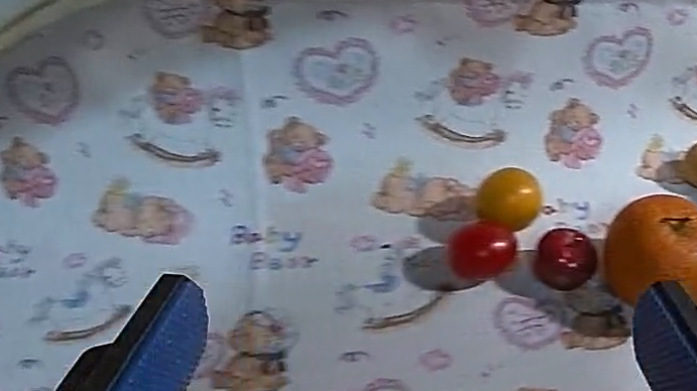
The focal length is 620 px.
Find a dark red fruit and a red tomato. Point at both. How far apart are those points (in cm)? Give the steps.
Dark red fruit: at (567, 257), depth ≈ 23.2 cm
Red tomato: at (481, 247), depth ≈ 23.8 cm
Gap across the image ≈ 3.4 cm
Depth gap = 23.8 - 23.2 = 0.6 cm
Straight-line distance = √(gap across the image² + depth gap²) = √(3.4² + 0.6²) = 3.5 cm
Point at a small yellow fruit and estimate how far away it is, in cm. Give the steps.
Pixel: (509, 197)
Edge pixels: (480, 186), (542, 210)
Apparent size = √((542 - 480)² + (210 - 186)²) = 66 px
Physical size ≈ 2.8 cm
Depth = focal length · physical size / apparent size = 620 · 2.8 / 66 = 26.3 cm
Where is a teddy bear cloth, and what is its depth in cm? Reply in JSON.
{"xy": [318, 69], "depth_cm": 26.0}
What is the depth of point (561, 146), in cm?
29.6
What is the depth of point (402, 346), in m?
0.219
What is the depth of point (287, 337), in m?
0.221
